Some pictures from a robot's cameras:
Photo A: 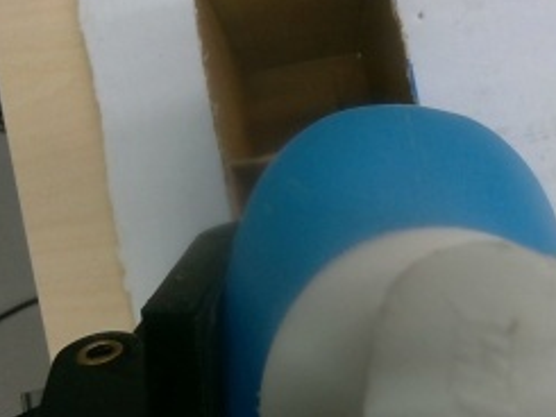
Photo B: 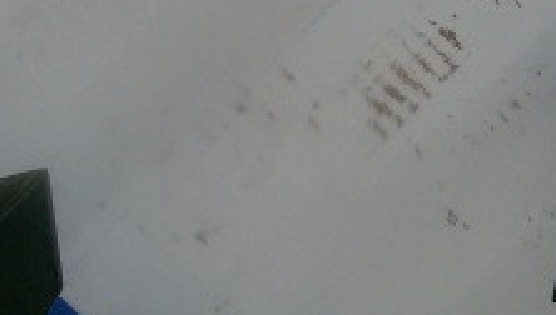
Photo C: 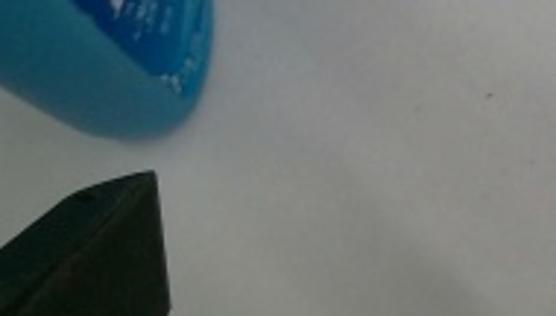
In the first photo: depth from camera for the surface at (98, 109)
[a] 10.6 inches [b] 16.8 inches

[b]

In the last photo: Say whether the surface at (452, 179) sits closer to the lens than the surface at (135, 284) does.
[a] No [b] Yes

[a]

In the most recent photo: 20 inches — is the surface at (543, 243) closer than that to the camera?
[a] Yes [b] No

[a]

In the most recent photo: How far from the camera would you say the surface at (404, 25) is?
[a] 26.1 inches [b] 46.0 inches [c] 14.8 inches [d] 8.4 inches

[d]

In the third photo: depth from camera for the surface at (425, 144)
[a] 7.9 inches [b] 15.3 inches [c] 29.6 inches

[a]

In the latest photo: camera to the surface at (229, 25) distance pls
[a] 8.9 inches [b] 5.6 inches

[a]

